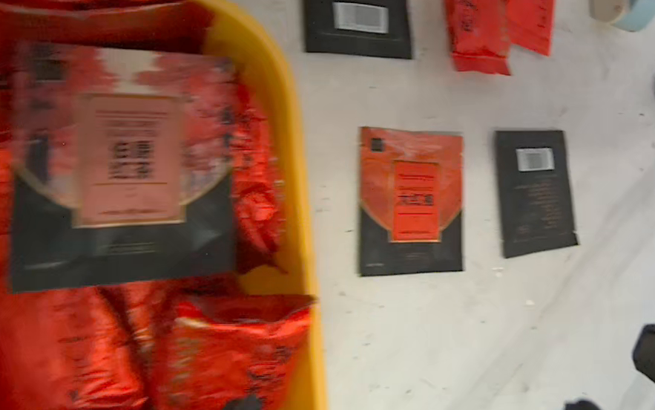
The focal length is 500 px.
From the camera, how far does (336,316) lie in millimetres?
314

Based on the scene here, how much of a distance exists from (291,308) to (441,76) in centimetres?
20.1

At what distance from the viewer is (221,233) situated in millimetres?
232

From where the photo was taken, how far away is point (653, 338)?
170 mm

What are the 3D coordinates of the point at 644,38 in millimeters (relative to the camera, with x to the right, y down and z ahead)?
(313, -153, 434)

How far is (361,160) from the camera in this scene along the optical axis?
32.0 centimetres

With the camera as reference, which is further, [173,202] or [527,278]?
[527,278]

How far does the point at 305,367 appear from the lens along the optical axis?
0.242 meters

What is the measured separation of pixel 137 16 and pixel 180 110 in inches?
1.52

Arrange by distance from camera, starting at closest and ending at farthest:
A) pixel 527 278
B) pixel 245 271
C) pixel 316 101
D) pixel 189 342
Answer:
pixel 189 342 < pixel 245 271 < pixel 316 101 < pixel 527 278

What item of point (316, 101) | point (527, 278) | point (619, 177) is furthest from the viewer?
point (619, 177)

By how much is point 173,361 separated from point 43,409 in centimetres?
5.1

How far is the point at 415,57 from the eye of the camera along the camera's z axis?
0.338 meters

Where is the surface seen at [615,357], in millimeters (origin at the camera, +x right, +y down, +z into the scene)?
(244, 121, 401)

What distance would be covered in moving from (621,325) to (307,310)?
0.322 metres

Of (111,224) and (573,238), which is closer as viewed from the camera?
(111,224)

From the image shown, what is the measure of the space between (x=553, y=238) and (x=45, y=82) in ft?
1.105

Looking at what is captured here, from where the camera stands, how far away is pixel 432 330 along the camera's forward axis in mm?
338

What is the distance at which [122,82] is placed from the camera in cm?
22.1

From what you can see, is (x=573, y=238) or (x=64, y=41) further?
(x=573, y=238)

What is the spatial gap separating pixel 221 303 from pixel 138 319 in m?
0.045

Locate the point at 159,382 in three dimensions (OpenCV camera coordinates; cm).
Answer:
(-6.6, 6.7, 23.4)

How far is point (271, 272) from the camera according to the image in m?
0.254
